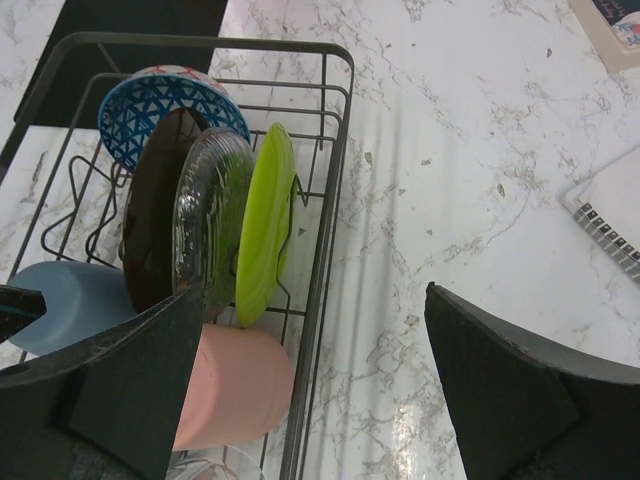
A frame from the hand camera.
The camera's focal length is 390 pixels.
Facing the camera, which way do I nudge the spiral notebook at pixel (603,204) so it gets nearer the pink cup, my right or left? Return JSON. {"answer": "right"}
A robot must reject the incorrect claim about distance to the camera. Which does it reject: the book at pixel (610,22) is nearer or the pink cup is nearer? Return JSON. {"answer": "the book is nearer"}
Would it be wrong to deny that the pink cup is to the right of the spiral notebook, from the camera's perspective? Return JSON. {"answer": "no"}
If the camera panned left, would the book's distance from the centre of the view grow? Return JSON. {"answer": "yes"}
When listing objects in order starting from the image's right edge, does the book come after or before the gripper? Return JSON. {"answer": "before"}
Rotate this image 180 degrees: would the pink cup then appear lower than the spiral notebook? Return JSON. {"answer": "no"}
